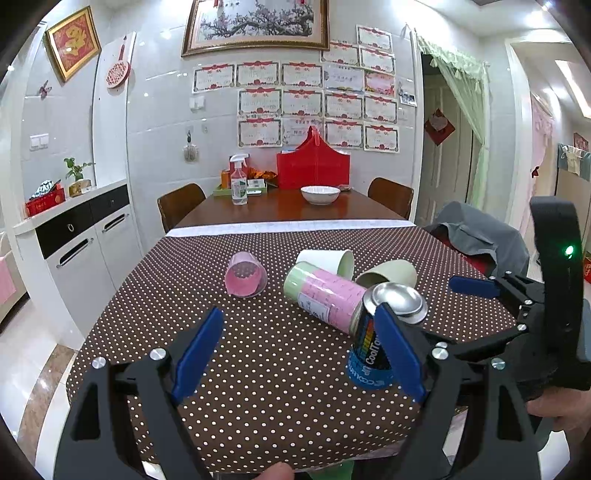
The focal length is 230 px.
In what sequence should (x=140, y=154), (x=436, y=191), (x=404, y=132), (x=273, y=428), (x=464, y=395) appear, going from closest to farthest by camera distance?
(x=464, y=395)
(x=273, y=428)
(x=140, y=154)
(x=404, y=132)
(x=436, y=191)

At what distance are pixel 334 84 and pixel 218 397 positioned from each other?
1.630 m

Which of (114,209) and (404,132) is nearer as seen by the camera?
(114,209)

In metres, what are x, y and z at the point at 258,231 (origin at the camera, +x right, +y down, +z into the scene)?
(-0.112, -0.045, 0.654)

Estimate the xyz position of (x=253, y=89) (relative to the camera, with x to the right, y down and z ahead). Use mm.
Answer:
(-275, -998, 1168)

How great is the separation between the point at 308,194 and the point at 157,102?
1.257 metres

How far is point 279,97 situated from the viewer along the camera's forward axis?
3.978 feet

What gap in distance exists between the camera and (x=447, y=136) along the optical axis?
5.997 feet

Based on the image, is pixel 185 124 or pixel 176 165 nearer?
pixel 185 124

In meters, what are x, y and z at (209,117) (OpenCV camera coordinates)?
(-0.564, -0.832, 1.203)

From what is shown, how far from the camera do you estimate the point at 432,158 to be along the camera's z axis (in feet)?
6.881

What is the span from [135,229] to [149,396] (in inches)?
69.98

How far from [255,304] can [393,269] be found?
0.739 ft

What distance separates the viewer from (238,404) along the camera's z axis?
7.77 inches

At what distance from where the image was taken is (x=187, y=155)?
1.283 m

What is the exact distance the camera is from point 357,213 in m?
0.828

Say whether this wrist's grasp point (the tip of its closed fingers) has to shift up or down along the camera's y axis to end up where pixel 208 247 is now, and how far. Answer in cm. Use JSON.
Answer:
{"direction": "up", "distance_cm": 3.3}

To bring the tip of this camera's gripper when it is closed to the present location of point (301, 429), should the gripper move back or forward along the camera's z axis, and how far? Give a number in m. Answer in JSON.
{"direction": "forward", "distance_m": 0.042}

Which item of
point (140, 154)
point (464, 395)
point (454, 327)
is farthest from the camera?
point (140, 154)

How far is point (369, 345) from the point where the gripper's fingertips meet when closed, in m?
0.110

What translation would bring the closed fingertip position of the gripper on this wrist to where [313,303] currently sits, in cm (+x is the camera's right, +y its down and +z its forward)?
(2.2, 4.2, 17.2)

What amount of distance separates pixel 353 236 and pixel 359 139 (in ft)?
3.489

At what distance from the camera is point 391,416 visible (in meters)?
0.177

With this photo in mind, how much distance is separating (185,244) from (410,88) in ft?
5.836

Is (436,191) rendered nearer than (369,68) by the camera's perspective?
No

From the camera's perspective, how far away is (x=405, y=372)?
0.238 ft

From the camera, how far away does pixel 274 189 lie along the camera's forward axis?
1.268 meters
